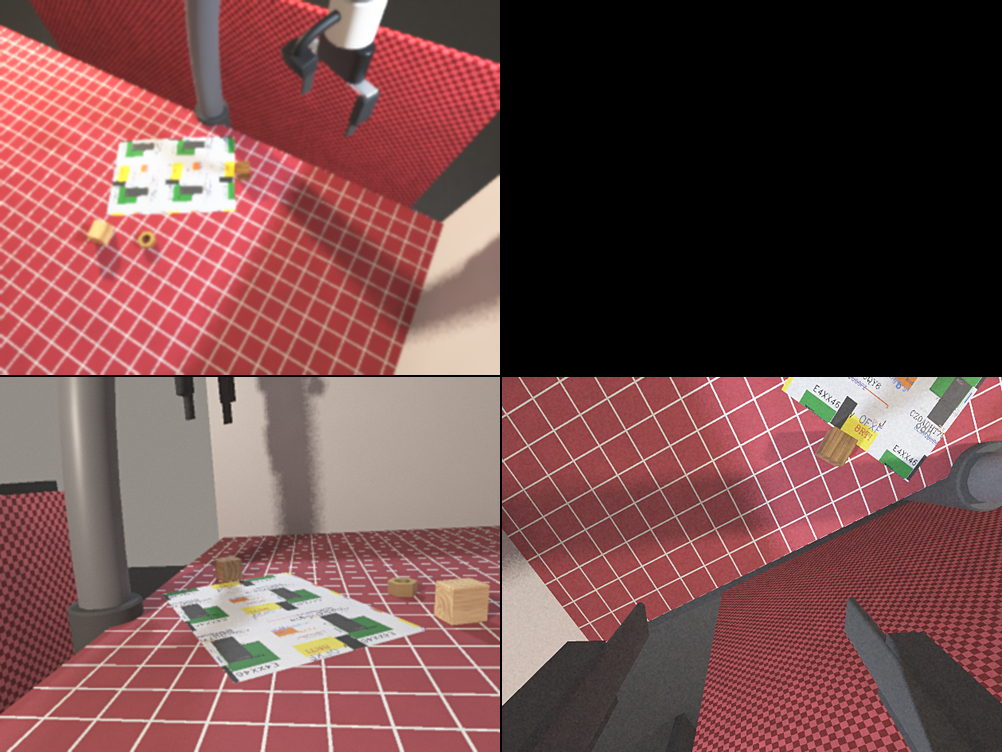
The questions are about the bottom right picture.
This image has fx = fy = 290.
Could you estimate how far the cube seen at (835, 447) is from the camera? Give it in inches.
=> 13.8 inches
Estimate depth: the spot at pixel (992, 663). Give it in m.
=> 0.483 metres
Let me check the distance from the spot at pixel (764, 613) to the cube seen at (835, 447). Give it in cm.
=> 74.7 centimetres
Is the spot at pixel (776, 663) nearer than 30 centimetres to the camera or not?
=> no
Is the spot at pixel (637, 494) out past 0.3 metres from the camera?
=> yes
